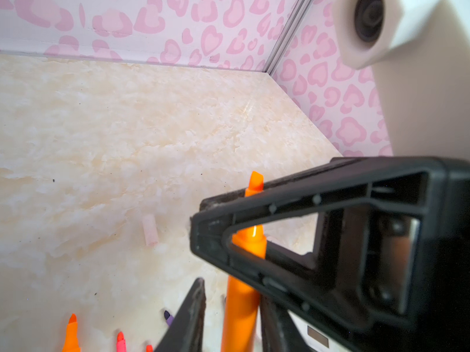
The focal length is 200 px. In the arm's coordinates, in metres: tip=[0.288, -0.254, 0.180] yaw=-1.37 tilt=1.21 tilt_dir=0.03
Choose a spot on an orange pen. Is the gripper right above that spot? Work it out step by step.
Orange pen: at (243, 297)
Where the gripper would land: (229, 289)
Error right in the picture ≈ 0.002 m
Error up in the picture ≈ -0.005 m
Picture right, in the arm's axes = (cos(yaw), sin(yaw)) = (cos(-1.37), sin(-1.37)) = (0.199, -0.980)
Picture up, in the arm's axes = (-sin(yaw), cos(yaw)) = (0.980, 0.199)
Move = error right × picture right + error up × picture up = 0.002 × (0.199, -0.980) + (-0.005) × (0.980, 0.199) = (-0.005, -0.003) m
Goal = tip + move = (0.288, -0.254) + (-0.005, -0.003) = (0.283, -0.257) m
Distance to move = √((-0.005)² + (-0.003)²) = 0.006 m
Lined up (within 0.02 m)? 0.006 < 0.02, so yes
